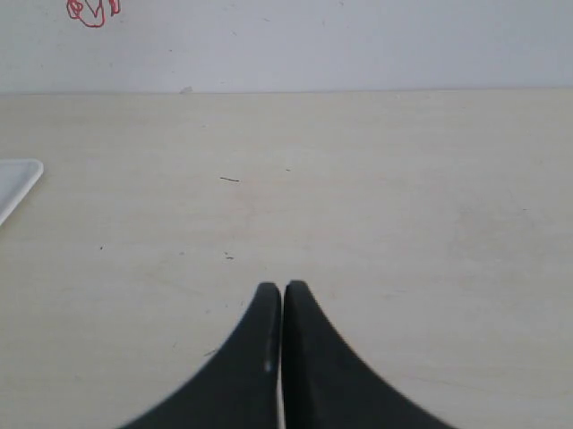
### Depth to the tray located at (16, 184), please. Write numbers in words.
Four hundred ninety-three millimetres

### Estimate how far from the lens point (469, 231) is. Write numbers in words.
Three hundred ninety-six millimetres

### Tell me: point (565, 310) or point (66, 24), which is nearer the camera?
Point (565, 310)

